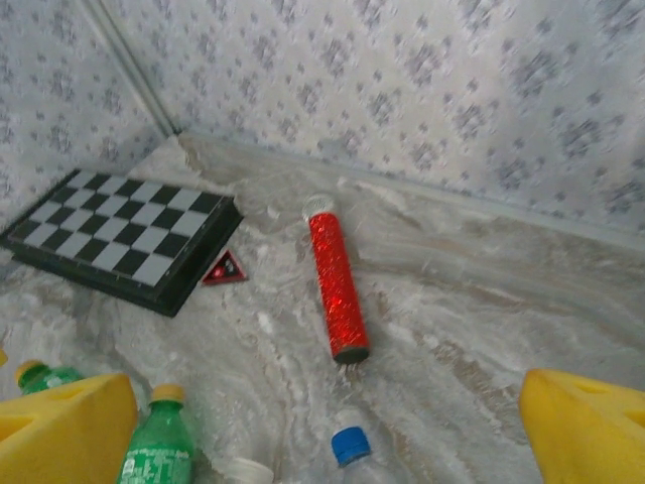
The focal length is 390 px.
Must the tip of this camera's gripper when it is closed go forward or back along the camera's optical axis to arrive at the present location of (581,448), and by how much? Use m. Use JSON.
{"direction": "back", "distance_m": 0.020}

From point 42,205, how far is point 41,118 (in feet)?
0.459

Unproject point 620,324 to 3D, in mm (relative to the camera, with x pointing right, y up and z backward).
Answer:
(287, -79, -377)

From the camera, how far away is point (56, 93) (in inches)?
25.05

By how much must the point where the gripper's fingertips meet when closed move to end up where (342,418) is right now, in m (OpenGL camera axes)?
(0.016, -0.133, -0.281)

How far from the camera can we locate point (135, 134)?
2.539ft

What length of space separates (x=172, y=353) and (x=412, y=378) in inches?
10.79

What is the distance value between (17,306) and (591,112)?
2.491 ft

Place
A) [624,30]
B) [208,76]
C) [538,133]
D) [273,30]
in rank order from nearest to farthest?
1. [624,30]
2. [538,133]
3. [273,30]
4. [208,76]

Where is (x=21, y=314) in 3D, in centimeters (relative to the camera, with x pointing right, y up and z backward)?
(-42.6, -10.1, -54.9)

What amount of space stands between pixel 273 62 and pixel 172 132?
0.359 metres

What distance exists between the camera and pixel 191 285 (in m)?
0.509

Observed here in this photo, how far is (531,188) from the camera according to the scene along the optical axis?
48.3 cm

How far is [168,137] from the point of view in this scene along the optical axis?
32.23 inches

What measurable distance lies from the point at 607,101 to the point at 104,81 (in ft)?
2.464

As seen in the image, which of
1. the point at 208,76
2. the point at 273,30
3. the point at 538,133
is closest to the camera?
the point at 538,133

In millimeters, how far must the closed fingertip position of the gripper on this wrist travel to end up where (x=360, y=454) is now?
262

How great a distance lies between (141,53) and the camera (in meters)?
0.702

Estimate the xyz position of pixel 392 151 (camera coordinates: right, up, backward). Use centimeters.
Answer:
(9.8, 12.9, -56.1)

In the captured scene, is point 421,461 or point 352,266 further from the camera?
point 352,266

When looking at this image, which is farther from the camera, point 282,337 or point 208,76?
point 208,76

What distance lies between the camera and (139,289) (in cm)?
47.7

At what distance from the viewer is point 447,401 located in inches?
14.36

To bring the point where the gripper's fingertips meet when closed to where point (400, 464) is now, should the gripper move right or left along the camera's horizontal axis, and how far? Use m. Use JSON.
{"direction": "right", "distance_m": 0.066}

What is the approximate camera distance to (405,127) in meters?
0.517

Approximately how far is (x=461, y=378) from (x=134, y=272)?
15.79 inches
